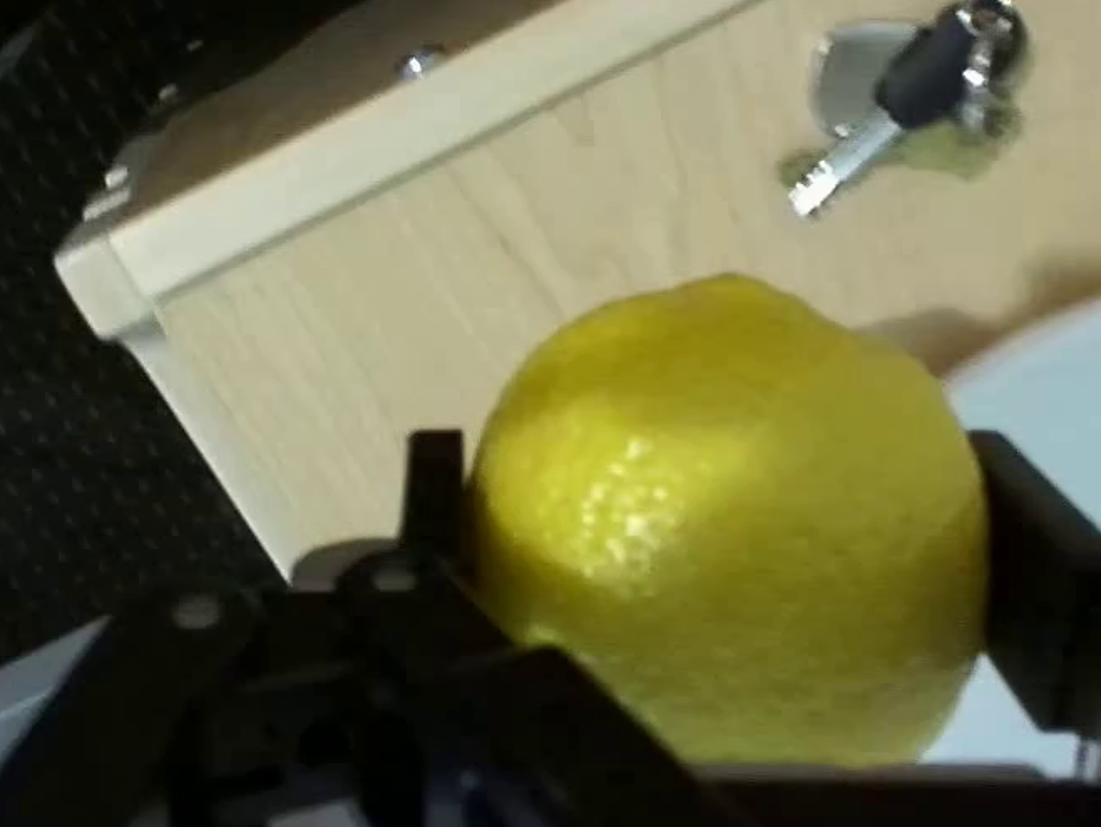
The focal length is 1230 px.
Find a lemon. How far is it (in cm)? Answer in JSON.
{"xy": [728, 496], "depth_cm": 13.3}
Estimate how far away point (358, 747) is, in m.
0.118
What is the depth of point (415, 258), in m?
0.287
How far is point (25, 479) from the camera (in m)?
1.136
